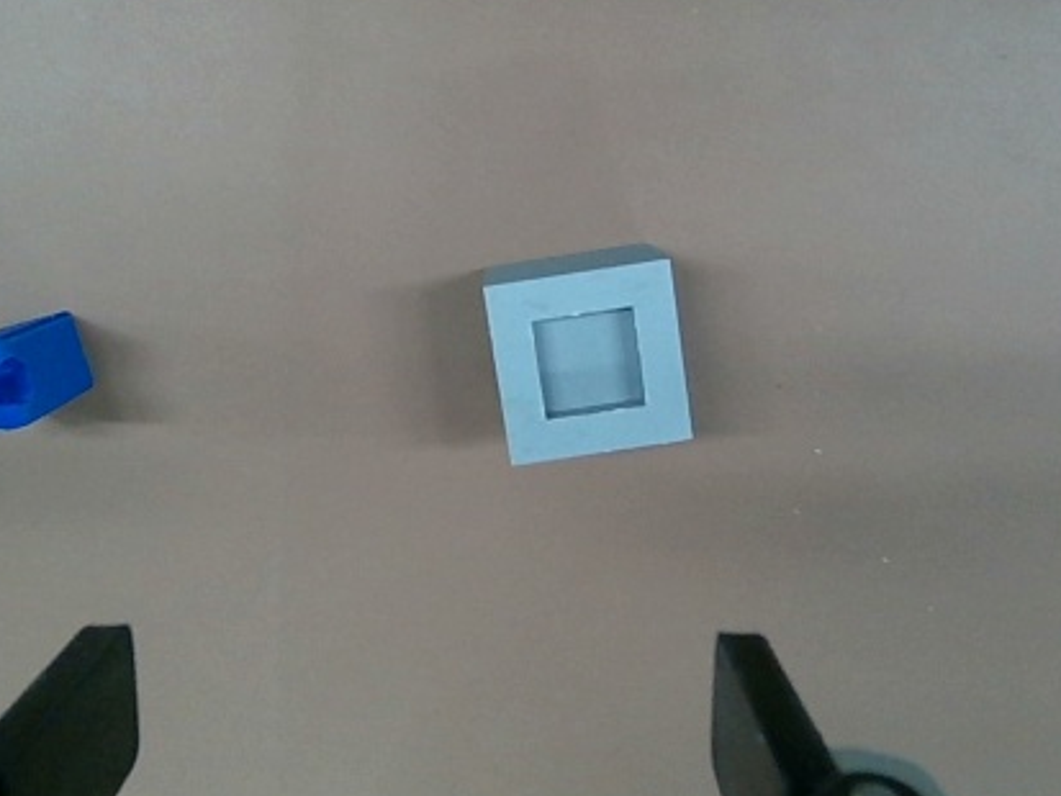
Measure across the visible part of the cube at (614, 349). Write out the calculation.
Physical size ≈ 8.9 cm
Edge pixels: (496, 367), (679, 340)
Apparent size = √((679 − 496)² + (367 − 340)²) = 185 px
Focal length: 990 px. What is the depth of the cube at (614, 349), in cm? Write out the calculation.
Depth = focal length × physical size ÷ apparent size = 990 × 8.9 ÷ 185 = 47.6 cm
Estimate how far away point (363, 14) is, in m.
0.53
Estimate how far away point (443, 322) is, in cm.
55.7
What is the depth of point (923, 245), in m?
0.55
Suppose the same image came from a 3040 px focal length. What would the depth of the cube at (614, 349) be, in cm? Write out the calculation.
Depth = focal length × physical size ÷ apparent size = 3040 × 8.9 ÷ 185 = 146.2 cm
